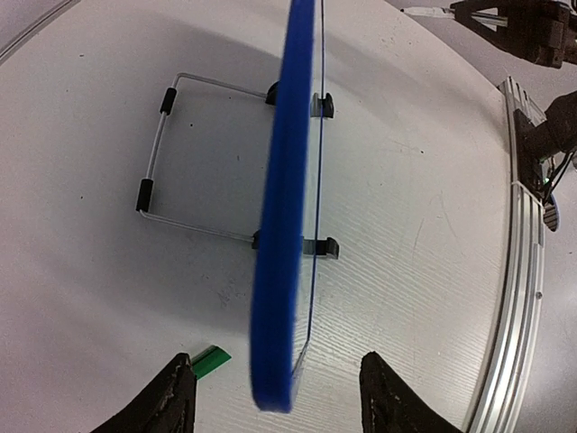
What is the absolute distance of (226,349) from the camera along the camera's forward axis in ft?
0.740

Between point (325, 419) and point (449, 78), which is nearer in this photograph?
point (325, 419)

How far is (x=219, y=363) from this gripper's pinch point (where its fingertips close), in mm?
146

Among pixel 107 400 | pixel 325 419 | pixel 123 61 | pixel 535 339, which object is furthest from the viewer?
pixel 535 339

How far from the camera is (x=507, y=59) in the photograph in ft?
1.540

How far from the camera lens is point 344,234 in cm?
28.8

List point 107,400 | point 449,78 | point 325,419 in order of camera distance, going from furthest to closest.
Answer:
point 449,78
point 325,419
point 107,400

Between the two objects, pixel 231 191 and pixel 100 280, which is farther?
pixel 231 191

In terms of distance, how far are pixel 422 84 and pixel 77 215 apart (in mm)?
480

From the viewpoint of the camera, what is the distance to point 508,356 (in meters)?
0.286

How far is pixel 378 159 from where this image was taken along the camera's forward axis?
0.331m

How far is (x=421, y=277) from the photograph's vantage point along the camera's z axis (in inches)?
11.69

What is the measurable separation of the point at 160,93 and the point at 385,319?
0.318 meters

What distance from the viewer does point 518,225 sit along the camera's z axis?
0.364 m

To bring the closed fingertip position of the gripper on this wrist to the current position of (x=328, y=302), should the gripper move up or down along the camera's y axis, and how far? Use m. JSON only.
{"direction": "down", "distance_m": 0.029}

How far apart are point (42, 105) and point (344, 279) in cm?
35.6

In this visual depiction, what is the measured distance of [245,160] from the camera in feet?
0.932

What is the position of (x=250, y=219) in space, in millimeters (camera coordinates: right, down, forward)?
(-27, 8, 266)

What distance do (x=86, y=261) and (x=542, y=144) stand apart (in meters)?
0.672

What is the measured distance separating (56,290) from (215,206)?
0.158 metres

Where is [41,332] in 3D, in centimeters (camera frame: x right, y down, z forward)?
(-19.5, 9.9, 18.4)

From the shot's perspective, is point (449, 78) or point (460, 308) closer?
point (460, 308)

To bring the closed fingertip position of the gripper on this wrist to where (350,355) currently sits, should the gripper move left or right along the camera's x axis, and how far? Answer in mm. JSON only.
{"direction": "right", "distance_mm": 62}

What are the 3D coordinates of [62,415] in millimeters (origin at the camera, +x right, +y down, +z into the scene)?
(-177, 165, 166)

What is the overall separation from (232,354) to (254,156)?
0.178 metres

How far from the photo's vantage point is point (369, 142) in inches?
13.23

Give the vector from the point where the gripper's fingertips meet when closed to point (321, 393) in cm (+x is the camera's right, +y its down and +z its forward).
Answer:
(3.5, 10.6, 13.8)
